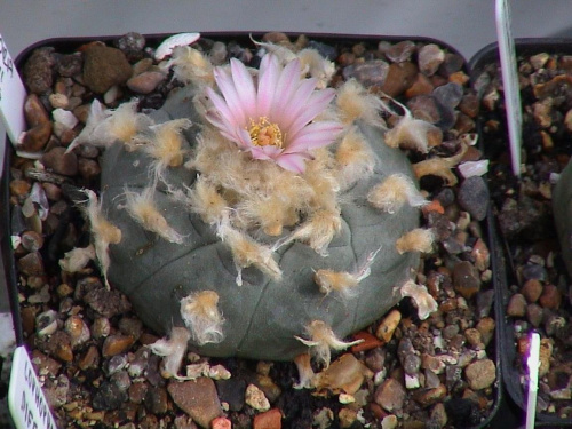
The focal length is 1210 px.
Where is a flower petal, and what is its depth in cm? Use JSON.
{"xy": [267, 84], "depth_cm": 22.5}
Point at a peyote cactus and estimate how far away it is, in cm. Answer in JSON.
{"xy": [257, 207], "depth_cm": 21.8}
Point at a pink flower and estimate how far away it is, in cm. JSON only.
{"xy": [272, 112], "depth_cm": 22.7}
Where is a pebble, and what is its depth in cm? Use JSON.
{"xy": [104, 68], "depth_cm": 28.2}
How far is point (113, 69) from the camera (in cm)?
28.2
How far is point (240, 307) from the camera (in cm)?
23.1
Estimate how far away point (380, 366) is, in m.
0.261
